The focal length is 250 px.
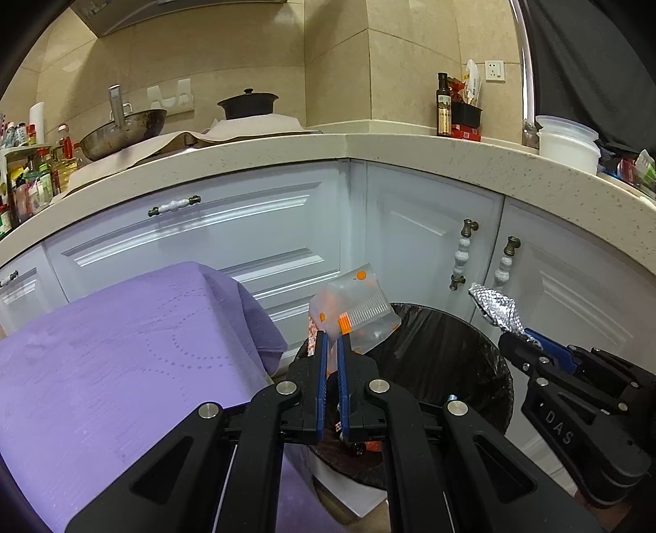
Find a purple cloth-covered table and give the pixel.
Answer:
(102, 361)

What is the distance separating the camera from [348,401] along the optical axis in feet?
0.243

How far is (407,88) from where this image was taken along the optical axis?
0.599 metres

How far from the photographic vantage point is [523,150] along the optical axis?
572 mm

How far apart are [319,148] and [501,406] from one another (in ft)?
1.870

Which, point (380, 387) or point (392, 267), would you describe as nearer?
point (380, 387)

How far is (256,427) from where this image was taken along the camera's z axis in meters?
0.057

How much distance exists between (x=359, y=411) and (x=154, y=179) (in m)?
0.522

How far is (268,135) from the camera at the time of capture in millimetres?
478

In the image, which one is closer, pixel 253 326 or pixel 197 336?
pixel 197 336

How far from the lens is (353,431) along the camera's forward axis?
2.48 inches

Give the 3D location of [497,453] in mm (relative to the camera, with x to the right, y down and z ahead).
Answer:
(44, 48, 43)

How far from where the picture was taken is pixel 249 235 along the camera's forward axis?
550mm

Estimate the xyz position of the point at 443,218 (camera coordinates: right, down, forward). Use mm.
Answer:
(185, -95, 381)

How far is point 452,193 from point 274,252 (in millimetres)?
424

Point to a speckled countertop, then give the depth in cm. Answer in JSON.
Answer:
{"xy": [410, 151], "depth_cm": 37.2}

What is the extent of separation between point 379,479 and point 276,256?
536 millimetres

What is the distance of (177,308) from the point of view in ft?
0.844

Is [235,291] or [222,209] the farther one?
[222,209]

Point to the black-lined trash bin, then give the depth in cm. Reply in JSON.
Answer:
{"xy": [443, 353], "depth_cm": 34.4}
